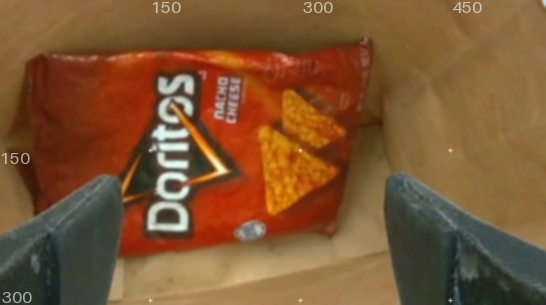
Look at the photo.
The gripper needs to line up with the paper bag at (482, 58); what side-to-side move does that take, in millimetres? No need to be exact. Right by 131 mm.
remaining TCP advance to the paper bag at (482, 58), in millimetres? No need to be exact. Approx. 156 mm.
